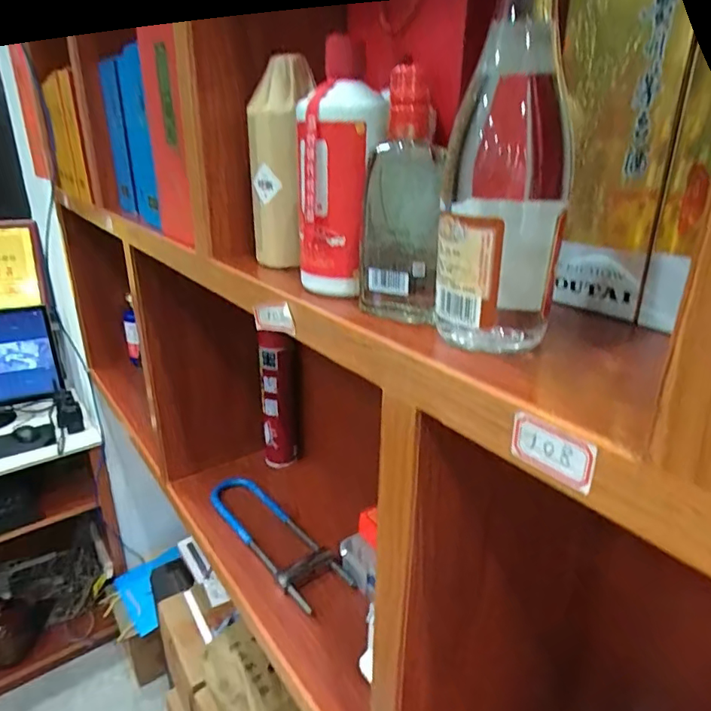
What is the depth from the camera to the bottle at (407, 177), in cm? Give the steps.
Edges: (412, 63), (394, 320)
True size parallel to the image plane ≈ 17.6 cm
Size in the image = √((412 − 394)² + (320 − 63)²) = 258 px
Focal length ≈ 520 px
Distance = focal length × true size / size in the image = 520 × 17.6 / 258 = 35.5 cm
